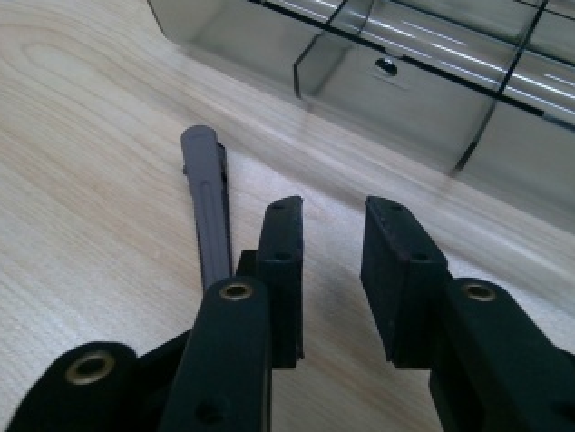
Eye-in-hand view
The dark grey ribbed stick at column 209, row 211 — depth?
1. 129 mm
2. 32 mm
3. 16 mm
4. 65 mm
1. 129 mm
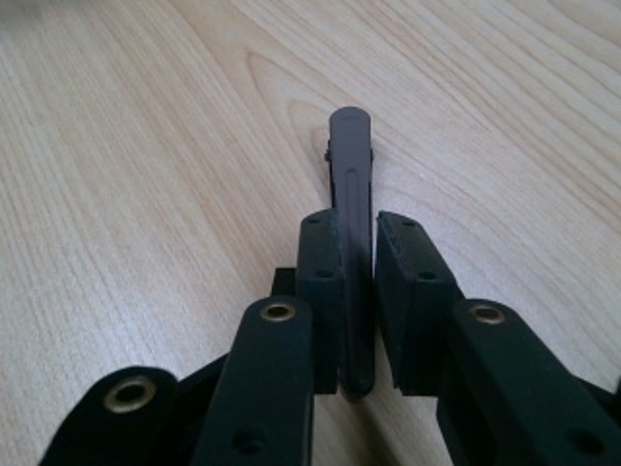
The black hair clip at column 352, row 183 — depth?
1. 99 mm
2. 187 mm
1. 99 mm
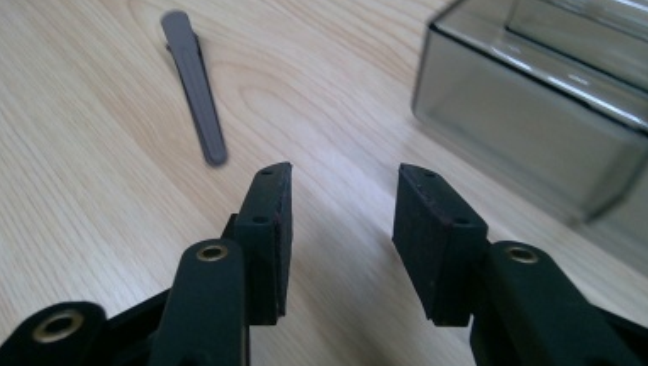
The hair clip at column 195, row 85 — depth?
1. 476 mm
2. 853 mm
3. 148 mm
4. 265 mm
3. 148 mm
